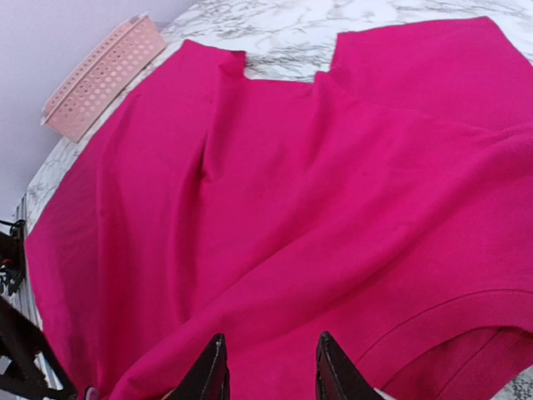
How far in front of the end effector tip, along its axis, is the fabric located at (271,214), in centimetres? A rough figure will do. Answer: 10 centimetres
